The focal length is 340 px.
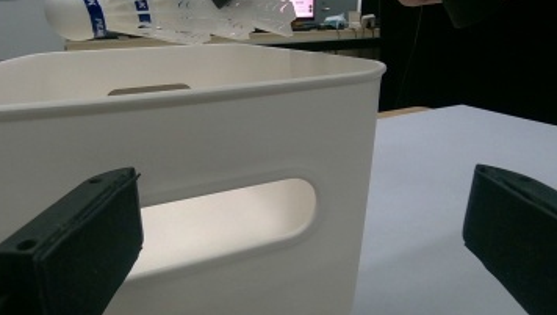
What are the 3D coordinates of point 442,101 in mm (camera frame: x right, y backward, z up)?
(669, -1411, 231)

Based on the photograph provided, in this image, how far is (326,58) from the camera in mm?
195

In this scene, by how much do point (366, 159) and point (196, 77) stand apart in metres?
0.24

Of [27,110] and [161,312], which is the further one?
[161,312]

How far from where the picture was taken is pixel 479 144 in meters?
0.48

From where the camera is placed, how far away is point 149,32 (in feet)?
0.62

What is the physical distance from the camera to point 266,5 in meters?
0.19

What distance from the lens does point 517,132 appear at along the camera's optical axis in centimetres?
52.4

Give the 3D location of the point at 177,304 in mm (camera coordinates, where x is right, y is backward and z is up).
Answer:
(-39, -128, -56)

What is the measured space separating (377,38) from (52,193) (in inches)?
65.41

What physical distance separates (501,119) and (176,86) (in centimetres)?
54.6

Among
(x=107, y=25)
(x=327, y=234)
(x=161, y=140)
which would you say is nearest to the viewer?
(x=161, y=140)

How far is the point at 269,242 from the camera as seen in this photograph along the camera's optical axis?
0.14 m

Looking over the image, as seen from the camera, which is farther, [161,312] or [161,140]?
[161,312]

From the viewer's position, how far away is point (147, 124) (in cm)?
10.1

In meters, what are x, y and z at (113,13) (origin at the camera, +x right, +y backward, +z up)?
(-0.087, -0.175, 0.076)

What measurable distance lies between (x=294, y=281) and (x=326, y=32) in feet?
5.30

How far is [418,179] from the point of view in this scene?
0.38 m

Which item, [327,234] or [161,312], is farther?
[327,234]

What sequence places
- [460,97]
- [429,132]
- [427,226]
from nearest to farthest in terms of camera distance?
[427,226] < [429,132] < [460,97]

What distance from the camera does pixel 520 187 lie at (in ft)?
0.26

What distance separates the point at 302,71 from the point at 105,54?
0.20m

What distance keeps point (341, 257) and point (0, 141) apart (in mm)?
139
